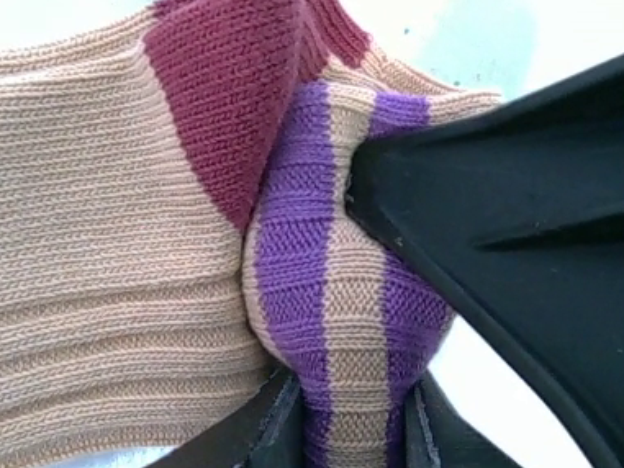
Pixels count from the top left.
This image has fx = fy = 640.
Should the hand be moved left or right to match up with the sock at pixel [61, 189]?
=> left
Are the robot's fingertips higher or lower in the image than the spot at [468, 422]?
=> higher
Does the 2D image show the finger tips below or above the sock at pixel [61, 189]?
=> below
